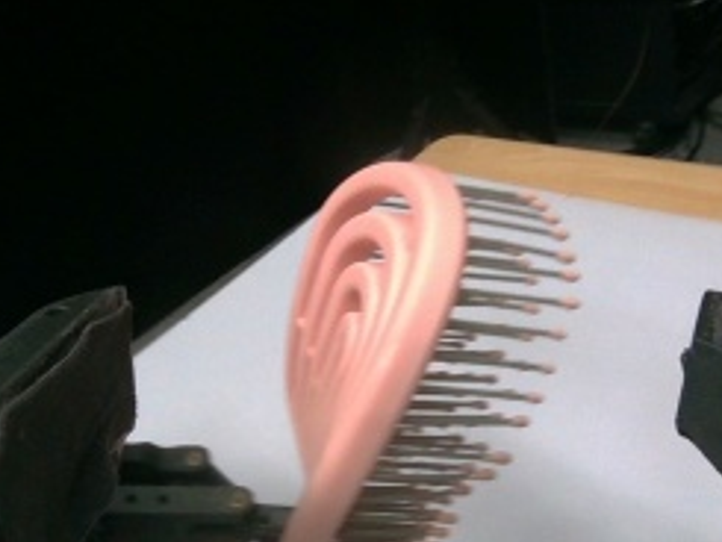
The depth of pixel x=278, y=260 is 53.9 centimeters.
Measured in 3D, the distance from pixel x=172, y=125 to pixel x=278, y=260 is 66.3 centimeters.
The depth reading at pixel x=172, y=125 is 110.0 centimeters.
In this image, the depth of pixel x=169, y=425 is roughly 41.8 centimeters.
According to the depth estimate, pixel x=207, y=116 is 115.3 centimeters from the camera.
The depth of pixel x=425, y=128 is 157.4 centimeters.
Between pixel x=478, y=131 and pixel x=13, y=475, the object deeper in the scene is pixel x=478, y=131.
